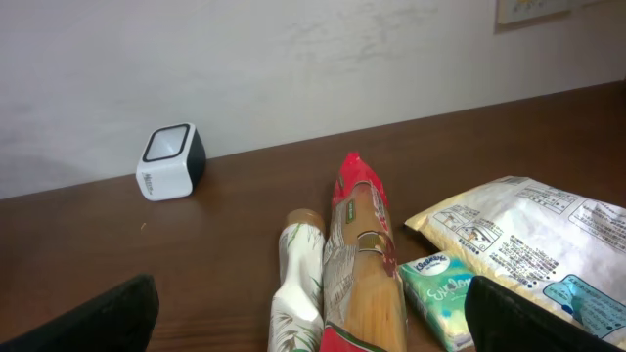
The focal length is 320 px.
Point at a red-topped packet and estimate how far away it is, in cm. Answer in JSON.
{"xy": [364, 296], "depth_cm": 22.1}
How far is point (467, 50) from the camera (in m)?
0.550
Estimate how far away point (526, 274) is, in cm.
23.3
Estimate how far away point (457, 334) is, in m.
0.217
